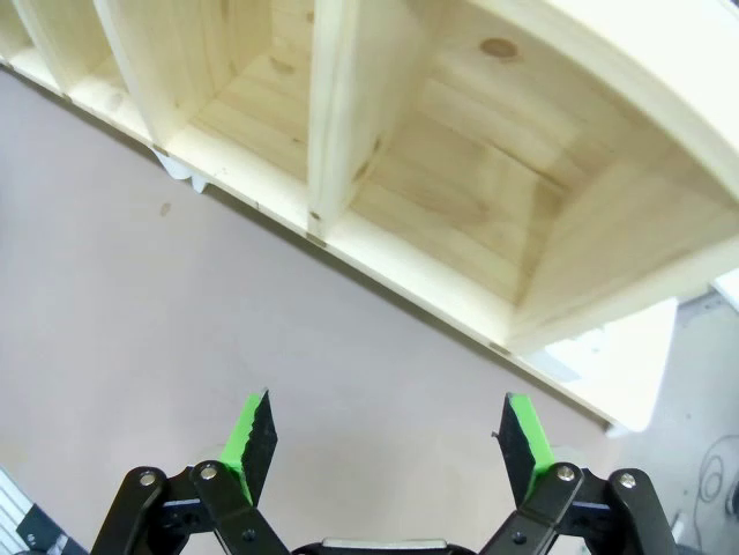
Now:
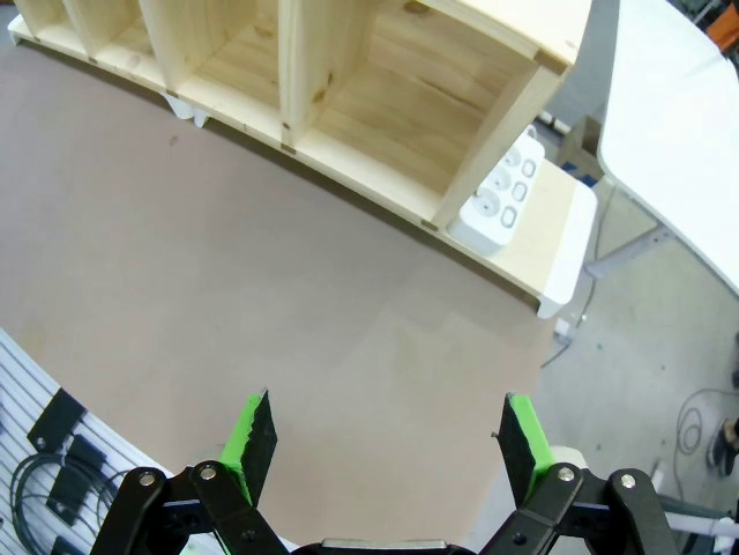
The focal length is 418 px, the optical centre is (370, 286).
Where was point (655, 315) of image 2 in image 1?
[683, 362]
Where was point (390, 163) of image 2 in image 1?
[453, 265]
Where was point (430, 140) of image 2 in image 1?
[502, 229]
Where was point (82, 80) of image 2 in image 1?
[60, 118]
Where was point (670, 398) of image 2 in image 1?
[694, 447]
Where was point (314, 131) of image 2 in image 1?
[351, 215]
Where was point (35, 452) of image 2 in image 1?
[27, 548]
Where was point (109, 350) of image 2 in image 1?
[95, 481]
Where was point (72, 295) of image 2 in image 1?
[47, 406]
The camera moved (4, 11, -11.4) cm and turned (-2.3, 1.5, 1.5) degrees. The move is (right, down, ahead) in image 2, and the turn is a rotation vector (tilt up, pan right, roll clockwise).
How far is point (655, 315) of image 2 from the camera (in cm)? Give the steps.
Same point in image 1: (683, 362)
Lens distortion: too large to triangulate
Depth by eye ≈ 165.5 cm
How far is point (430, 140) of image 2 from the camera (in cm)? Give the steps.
Same point in image 1: (502, 229)
Lens distortion: too large to triangulate
Depth by eye ≈ 49.9 cm
